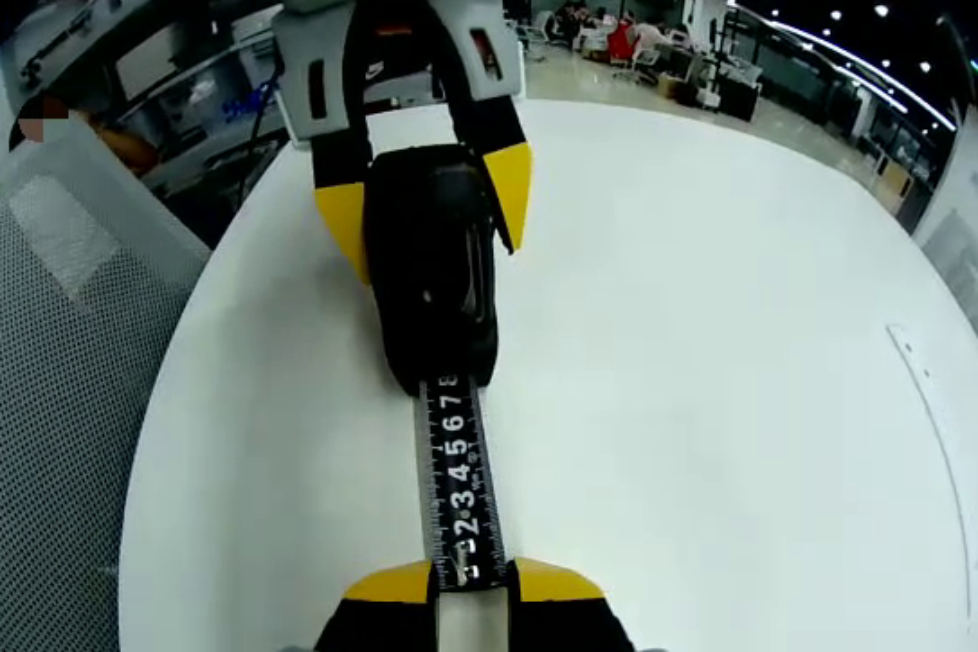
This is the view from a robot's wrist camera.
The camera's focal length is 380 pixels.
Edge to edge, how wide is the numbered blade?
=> 2.4 cm.
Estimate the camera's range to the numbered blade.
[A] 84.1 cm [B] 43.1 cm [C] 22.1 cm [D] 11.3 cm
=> D
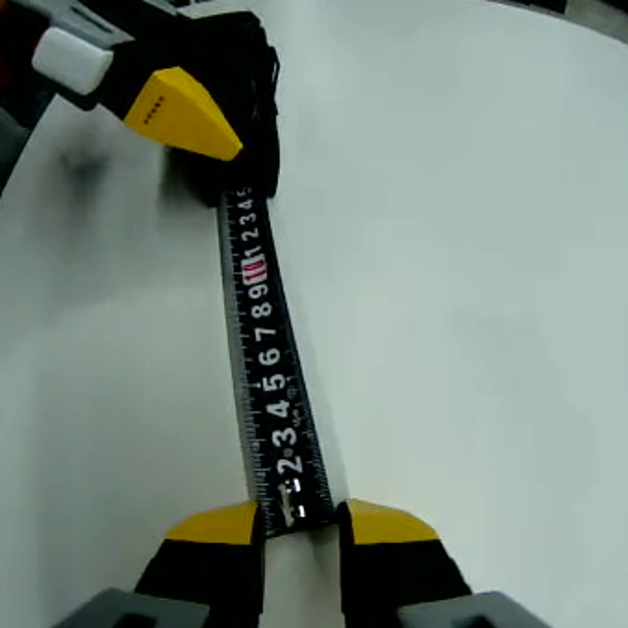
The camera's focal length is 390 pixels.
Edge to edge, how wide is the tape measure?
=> 2.4 cm.
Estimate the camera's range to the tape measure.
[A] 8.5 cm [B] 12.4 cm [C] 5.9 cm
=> B
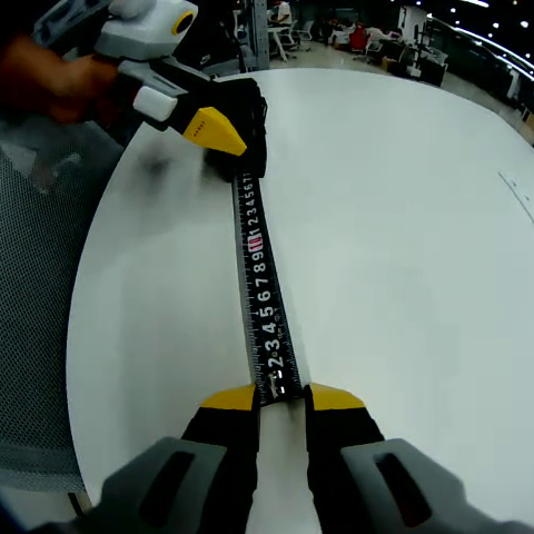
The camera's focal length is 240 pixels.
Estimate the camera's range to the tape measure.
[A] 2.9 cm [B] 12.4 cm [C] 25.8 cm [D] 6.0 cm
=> B
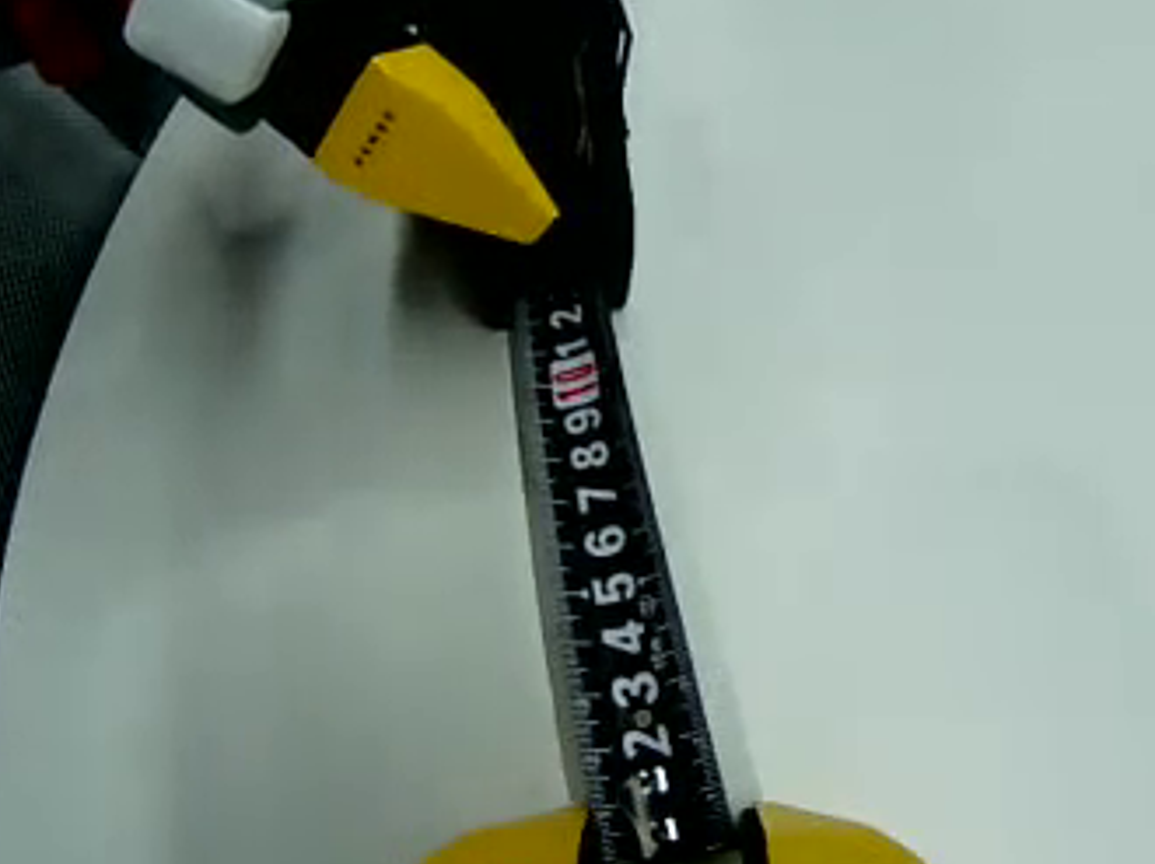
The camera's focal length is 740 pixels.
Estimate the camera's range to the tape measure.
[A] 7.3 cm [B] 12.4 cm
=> B
